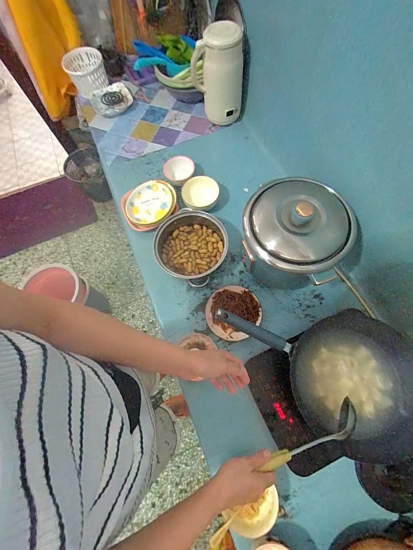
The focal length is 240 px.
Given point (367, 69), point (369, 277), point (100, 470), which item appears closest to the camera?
point (100, 470)

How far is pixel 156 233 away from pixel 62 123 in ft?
3.70

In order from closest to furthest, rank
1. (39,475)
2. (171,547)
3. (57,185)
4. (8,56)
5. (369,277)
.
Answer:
(39,475) < (171,547) < (369,277) < (8,56) < (57,185)

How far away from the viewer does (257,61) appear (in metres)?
0.88

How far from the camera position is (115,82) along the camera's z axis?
1.11 meters

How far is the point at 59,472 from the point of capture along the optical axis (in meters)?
0.20

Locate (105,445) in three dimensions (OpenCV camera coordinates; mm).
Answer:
(-118, 198, 276)

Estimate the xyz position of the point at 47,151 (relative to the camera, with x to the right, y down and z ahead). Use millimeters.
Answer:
(-1221, -950, 1824)

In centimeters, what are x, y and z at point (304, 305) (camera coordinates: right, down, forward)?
(30.9, 9.7, 75.3)

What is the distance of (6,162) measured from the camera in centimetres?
178.4

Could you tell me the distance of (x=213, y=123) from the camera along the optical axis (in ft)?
3.39

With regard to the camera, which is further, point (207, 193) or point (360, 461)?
point (207, 193)

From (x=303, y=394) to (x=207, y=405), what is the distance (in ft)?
0.85

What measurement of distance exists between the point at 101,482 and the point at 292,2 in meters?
1.13

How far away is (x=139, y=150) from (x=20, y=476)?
42.32 inches

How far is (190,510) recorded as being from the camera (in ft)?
1.10

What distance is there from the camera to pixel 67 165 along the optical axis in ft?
4.67

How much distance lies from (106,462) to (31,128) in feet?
8.18

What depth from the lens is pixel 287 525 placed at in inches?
22.91

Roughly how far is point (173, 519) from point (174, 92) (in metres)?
1.33

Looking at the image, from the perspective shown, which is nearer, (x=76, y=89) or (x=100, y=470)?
(x=100, y=470)

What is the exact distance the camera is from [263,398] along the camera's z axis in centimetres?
66.0

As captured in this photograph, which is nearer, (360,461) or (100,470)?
(100,470)
